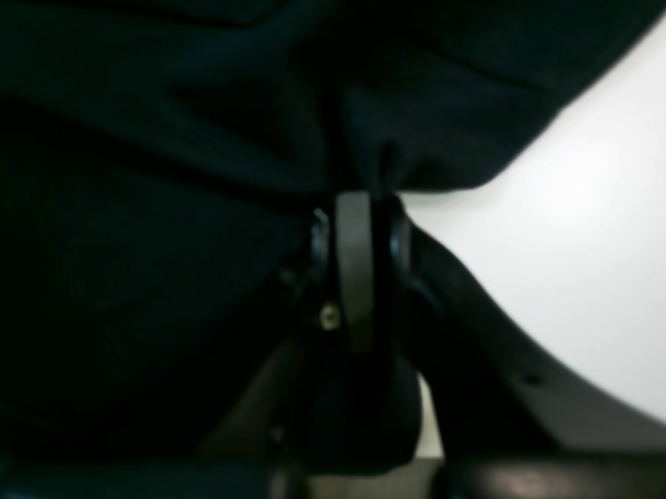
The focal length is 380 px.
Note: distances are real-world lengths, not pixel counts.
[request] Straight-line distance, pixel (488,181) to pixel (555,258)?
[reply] 0.034 m
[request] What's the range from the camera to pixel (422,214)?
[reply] 0.108 m
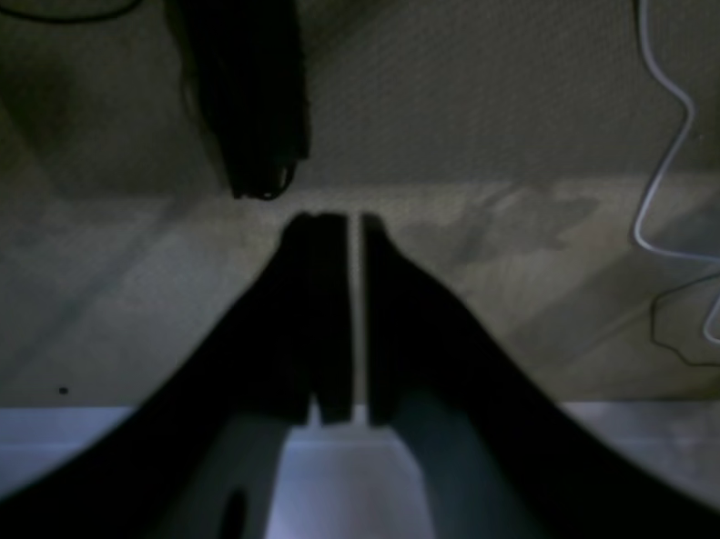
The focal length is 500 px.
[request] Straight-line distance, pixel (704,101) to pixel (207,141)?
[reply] 0.621 m
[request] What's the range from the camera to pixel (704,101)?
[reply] 0.616 m
